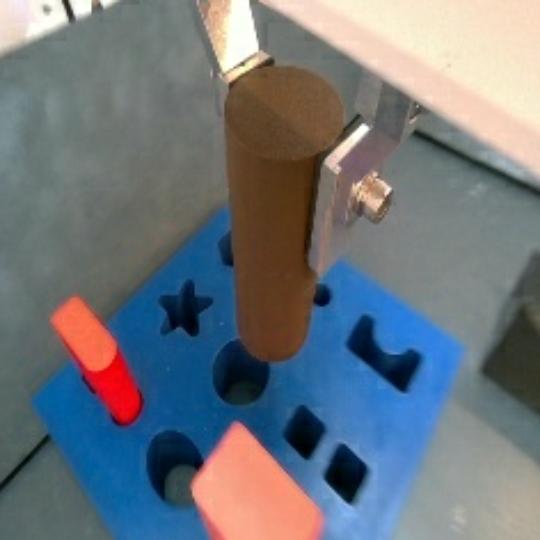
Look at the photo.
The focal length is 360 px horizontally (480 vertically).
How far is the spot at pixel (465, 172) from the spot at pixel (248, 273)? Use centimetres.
It's about 42.2 cm.
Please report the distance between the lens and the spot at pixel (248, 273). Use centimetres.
That's 14.5 cm.
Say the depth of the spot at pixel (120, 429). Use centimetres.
Depth: 23.9 cm.
